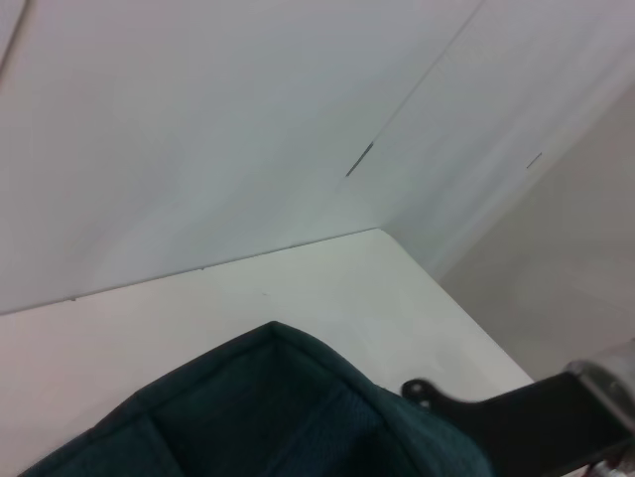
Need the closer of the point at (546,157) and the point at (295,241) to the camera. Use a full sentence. Of the point at (546,157) and the point at (295,241), the lower depth value goes to the point at (295,241).
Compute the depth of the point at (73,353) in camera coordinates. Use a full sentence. The point at (73,353) is at a depth of 0.401 metres.
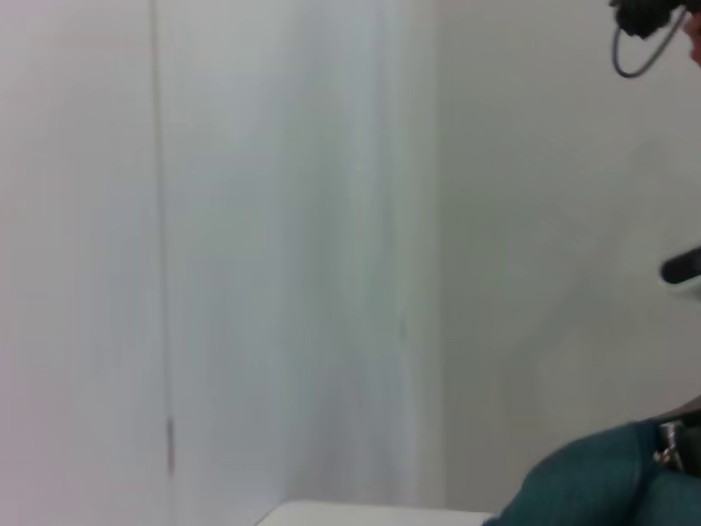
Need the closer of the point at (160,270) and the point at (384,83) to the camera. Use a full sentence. Of the point at (160,270) and the point at (384,83), the lower depth value goes to the point at (160,270).
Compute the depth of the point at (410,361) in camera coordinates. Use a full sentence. The point at (410,361) is at a depth of 1.462 metres.
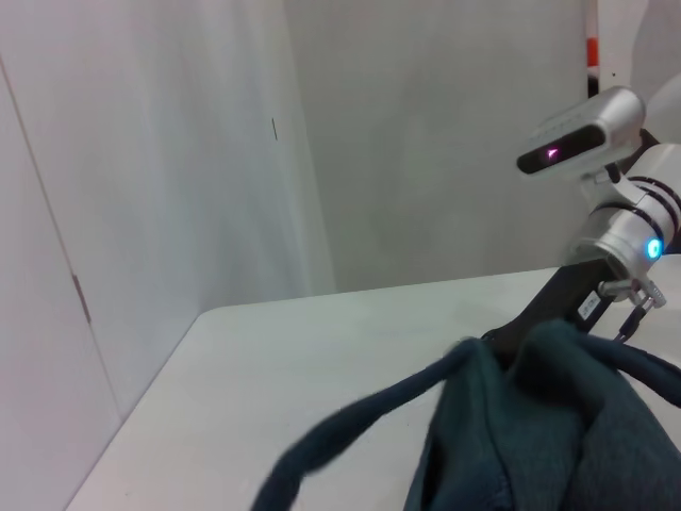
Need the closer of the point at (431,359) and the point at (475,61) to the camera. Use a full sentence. Of the point at (431,359) and the point at (475,61), the lower depth value goes to the point at (431,359).
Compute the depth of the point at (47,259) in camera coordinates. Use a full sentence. The point at (47,259) is at a depth of 0.512 metres.
